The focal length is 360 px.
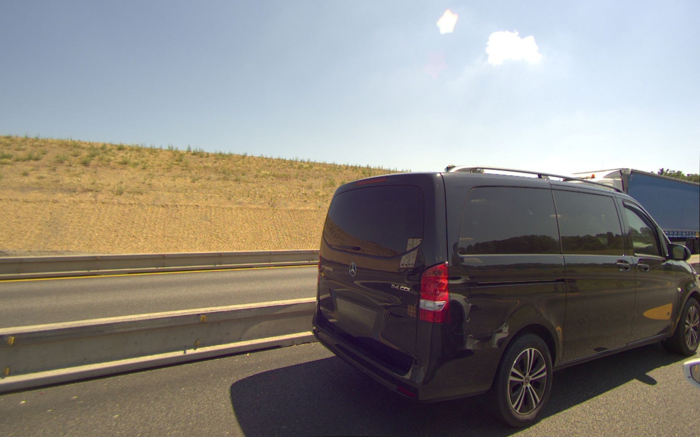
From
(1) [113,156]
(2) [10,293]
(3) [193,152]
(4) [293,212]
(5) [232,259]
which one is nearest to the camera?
(4) [293,212]

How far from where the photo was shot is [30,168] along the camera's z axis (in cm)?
3622

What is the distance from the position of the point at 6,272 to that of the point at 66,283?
1951mm

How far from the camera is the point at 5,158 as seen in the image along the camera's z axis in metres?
36.1

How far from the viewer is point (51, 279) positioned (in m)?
8.14

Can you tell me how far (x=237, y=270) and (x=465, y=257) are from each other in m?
8.36

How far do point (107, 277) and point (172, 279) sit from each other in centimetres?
164

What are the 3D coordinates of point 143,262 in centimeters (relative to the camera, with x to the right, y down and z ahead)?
(-568, 108, 974)

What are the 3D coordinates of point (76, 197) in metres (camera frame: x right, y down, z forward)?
(-23.93, -1.95, 31.03)

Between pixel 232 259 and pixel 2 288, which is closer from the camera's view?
pixel 2 288

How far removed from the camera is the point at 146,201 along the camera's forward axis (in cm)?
3378

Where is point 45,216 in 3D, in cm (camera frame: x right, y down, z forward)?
(-2403, -32, 2807)

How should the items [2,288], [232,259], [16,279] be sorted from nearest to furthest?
[2,288], [16,279], [232,259]

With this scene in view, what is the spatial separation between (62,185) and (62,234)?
763 centimetres

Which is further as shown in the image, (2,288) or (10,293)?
(2,288)

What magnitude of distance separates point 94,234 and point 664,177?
124 feet

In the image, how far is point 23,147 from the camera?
38.7 metres

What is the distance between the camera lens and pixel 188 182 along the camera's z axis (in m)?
43.0

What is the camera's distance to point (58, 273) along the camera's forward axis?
889 cm

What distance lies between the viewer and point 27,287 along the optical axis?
23.6 feet

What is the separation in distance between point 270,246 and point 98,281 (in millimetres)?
8051

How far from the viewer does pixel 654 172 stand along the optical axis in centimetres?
1819

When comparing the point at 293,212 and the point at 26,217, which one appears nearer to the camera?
the point at 293,212
